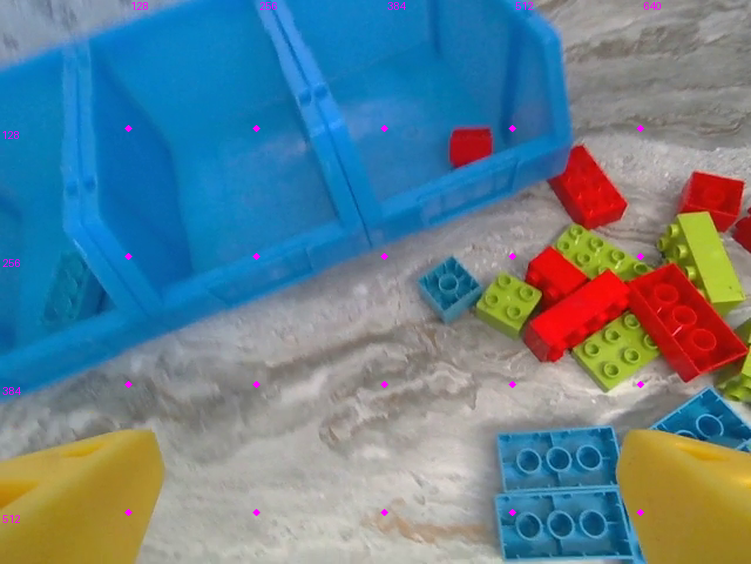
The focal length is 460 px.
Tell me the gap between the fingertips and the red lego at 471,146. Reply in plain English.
Right now, the red lego at 471,146 is 30.7 cm from the gripper tips.
